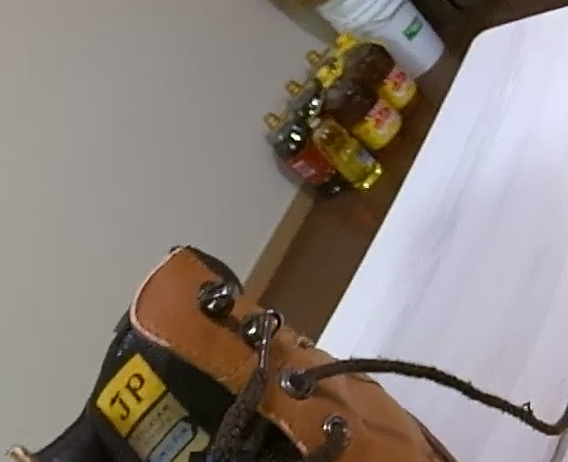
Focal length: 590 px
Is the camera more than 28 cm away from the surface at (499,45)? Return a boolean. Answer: true
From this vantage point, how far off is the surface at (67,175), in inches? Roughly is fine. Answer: 69 in
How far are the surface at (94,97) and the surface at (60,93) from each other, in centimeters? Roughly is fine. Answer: 11 cm
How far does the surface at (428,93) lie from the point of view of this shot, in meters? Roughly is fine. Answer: 2.07 m
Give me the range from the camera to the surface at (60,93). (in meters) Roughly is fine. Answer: 1.75 m
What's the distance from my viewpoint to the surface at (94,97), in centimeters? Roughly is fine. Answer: 180 cm
